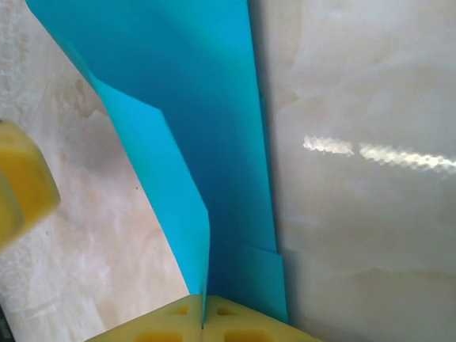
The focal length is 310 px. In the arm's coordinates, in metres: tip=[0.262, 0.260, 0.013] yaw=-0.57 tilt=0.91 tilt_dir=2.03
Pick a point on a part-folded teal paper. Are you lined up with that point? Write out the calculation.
Part-folded teal paper: at (168, 65)
Going straight down, the gripper lands at: (218, 305)
Offset right in the image: about -0.010 m
Offset up in the image: about 0.075 m
Image right, in the arm's axes = (cos(yaw), sin(yaw)) = (cos(-0.57), sin(-0.57)) = (0.842, -0.540)
Image up, in the arm's axes = (-sin(yaw), cos(yaw)) = (0.540, 0.842)
Move = offset right * image right + offset up * image up = -0.010 * (0.842, -0.540) + 0.075 * (0.540, 0.842) = (0.032, 0.069) m
Target = tip + move = (0.262, 0.260) + (0.032, 0.069) = (0.294, 0.329) m
Length of the move = sqrt(0.032^2 + 0.069^2) = 0.076 m
Lined up (within 0.02 m)? 0.076 >= 0.02, so no
